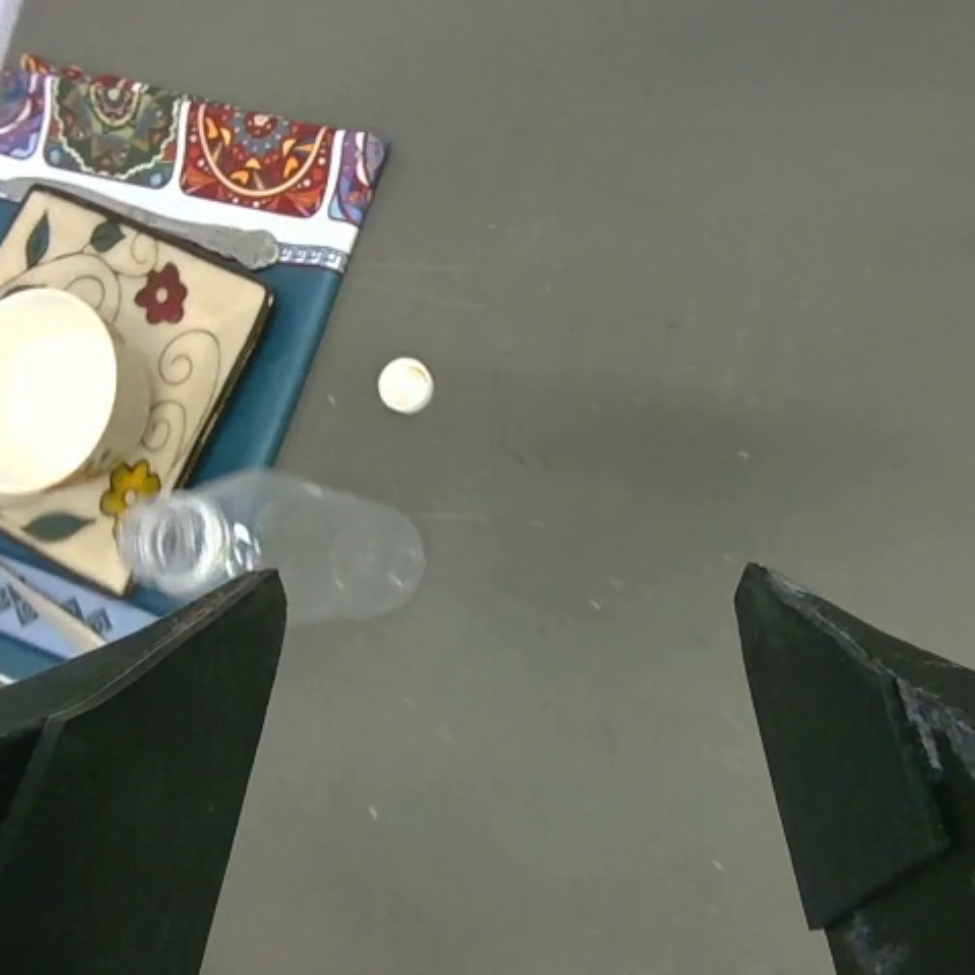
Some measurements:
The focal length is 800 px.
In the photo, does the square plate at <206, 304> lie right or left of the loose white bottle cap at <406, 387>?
left
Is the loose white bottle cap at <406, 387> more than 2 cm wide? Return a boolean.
true
